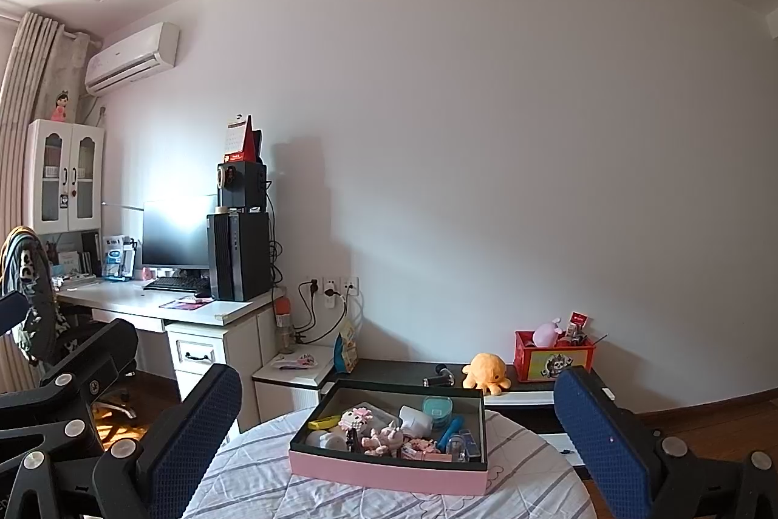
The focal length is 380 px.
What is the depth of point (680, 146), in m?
1.43
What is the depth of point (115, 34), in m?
1.84
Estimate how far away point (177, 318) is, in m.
1.27
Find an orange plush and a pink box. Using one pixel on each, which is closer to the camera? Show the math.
Orange plush: at (487, 371), depth ~ 138.4 cm
Pink box: at (440, 475), depth ~ 44.1 cm
Compare the depths: 44.1 < 138.4
Answer: pink box
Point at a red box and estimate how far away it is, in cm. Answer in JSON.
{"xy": [535, 363], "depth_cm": 143.3}
